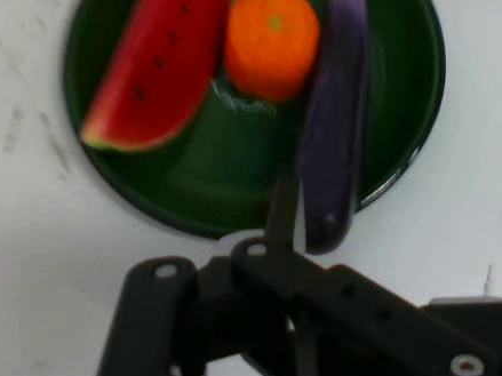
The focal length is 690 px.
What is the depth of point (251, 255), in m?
0.134
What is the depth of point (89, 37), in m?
0.407
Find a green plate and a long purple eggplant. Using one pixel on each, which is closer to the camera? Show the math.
Green plate: pixel (205, 184), depth ~ 40.7 cm
Long purple eggplant: pixel (334, 133), depth ~ 36.5 cm
Compare the depths: 36.5 < 40.7
Closer to the camera: long purple eggplant
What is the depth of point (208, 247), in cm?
39.7
